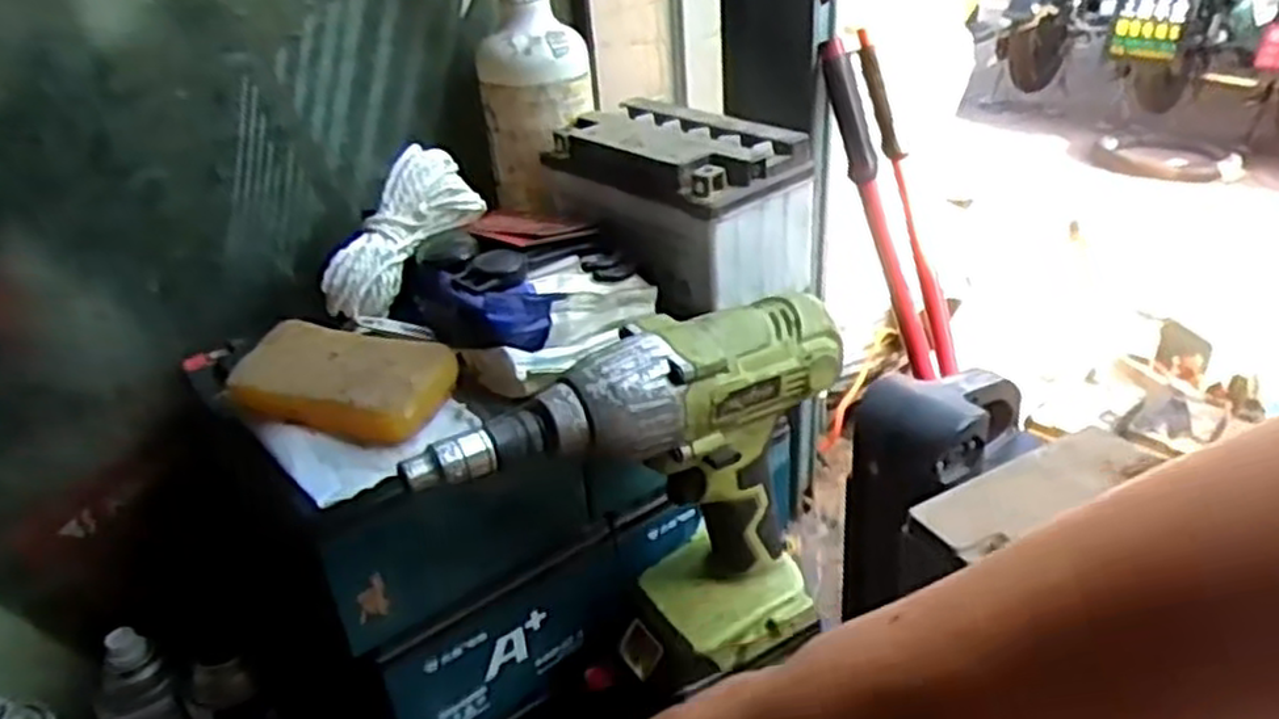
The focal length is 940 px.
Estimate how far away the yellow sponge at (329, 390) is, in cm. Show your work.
Opposite edges: (233, 366), (445, 401)
True size across the view ≈ 10.8 cm
Apparent size = √((445 − 233)² + (401 − 366)²) = 215 px
Distance from the camera = focal length × true size / apparent size = 940 × 10.8 / 215 = 47.2 cm
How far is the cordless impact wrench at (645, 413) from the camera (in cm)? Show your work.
Opposite edges: (401, 478), (840, 335)
True size across the view ≈ 23.5 cm
Apparent size = √((840 − 401)² + (478 − 335)²) = 462 px
Distance from the camera = focal length × true size / apparent size = 940 × 23.5 / 462 = 47.8 cm
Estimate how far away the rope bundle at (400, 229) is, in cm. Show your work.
Opposite edges: (458, 167), (326, 309)
True size across the view ≈ 11.1 cm
Apparent size = √((458 − 326)² + (309 − 167)²) = 194 px
Distance from the camera = focal length × true size / apparent size = 940 × 11.1 / 194 = 53.8 cm
